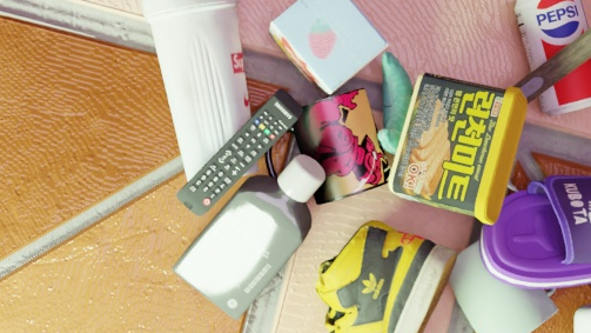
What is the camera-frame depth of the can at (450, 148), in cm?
106.2
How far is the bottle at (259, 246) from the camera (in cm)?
105.4
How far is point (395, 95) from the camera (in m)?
1.085
